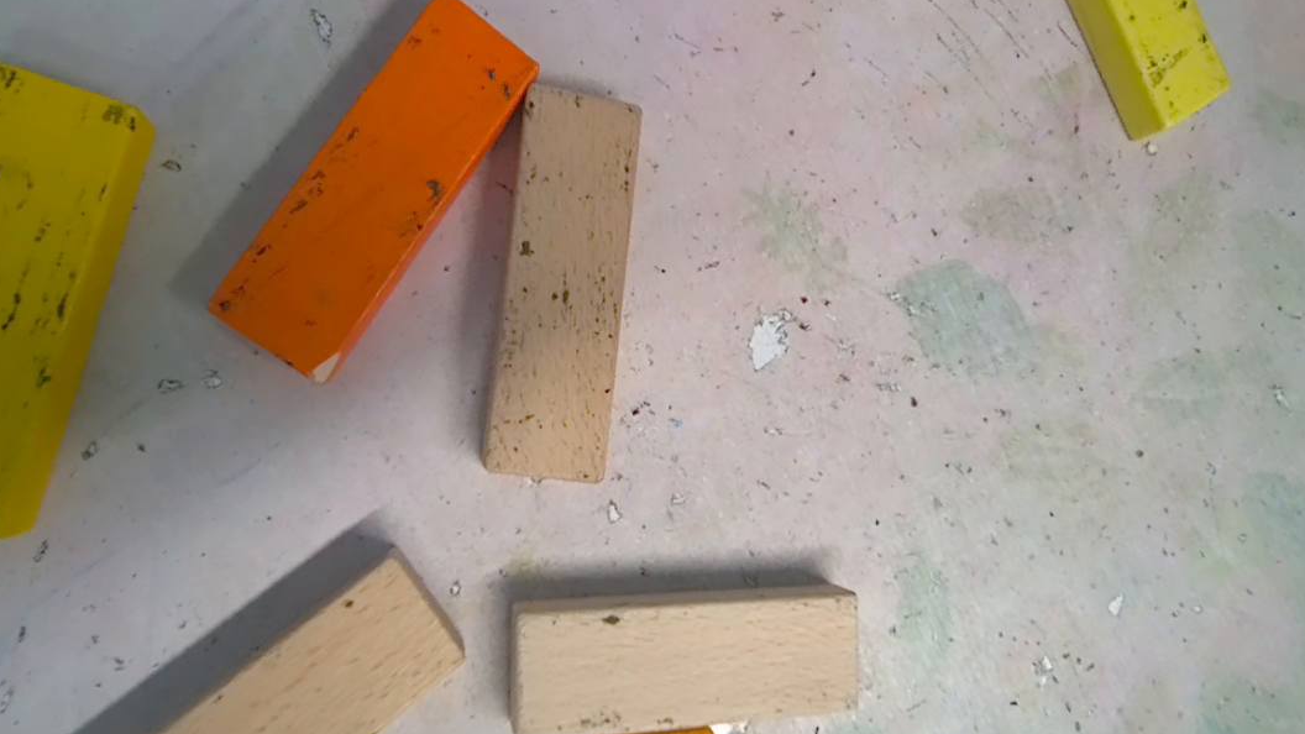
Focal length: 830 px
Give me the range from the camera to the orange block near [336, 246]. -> It's 188 millimetres away.
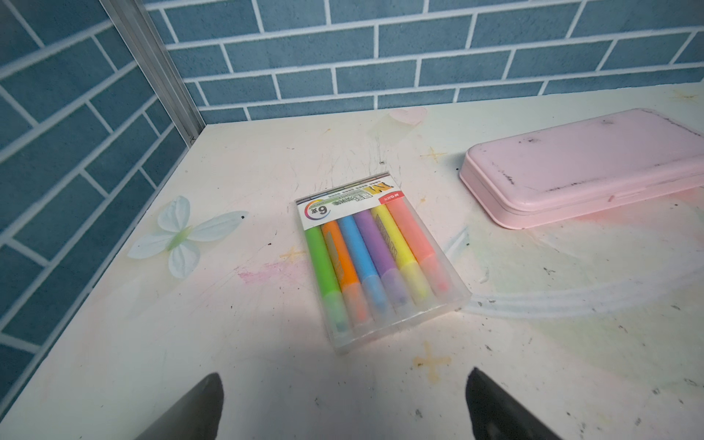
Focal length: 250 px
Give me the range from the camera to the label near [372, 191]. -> It's 239 millimetres away.
